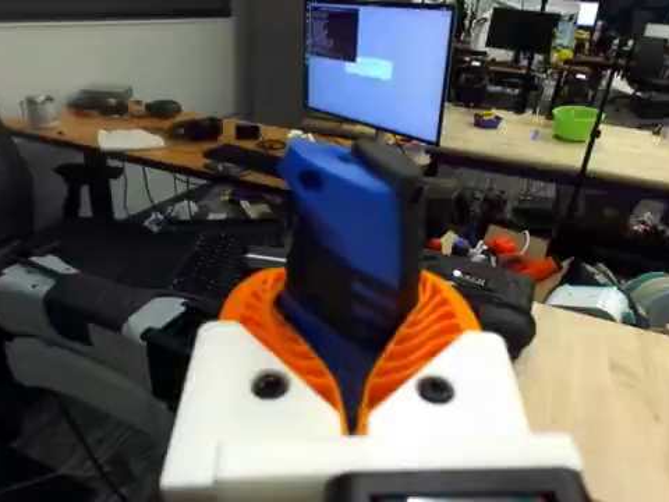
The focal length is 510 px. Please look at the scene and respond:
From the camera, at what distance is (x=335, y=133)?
2.049 m

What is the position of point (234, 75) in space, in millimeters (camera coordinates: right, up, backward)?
(-634, 1114, -3225)

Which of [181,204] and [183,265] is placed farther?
[181,204]

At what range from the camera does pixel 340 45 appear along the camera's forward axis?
1.588 metres

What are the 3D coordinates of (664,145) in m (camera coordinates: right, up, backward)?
(1.555, 0.498, -2.395)

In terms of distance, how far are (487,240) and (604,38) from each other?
17.147 ft

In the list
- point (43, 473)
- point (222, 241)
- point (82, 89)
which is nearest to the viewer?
point (222, 241)

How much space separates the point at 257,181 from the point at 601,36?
5287 millimetres

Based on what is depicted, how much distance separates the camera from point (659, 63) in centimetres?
561.1

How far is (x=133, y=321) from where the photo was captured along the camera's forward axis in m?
0.411

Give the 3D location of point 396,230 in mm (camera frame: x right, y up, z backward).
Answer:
(18, 6, -145)

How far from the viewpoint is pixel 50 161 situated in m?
2.192

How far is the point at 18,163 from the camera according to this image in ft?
5.735

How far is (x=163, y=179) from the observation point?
300.4 centimetres

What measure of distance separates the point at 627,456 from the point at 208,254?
0.715 metres

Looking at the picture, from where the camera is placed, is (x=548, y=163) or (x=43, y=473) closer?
(x=43, y=473)

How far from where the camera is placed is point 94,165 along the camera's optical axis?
1.829 metres

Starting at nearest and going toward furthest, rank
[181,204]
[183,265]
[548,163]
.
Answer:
1. [183,265]
2. [548,163]
3. [181,204]

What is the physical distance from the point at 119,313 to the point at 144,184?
2638 millimetres

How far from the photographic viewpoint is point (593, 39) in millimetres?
5270

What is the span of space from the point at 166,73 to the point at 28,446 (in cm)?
191.6

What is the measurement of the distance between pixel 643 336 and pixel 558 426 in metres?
0.306

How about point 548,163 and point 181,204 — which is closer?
point 548,163
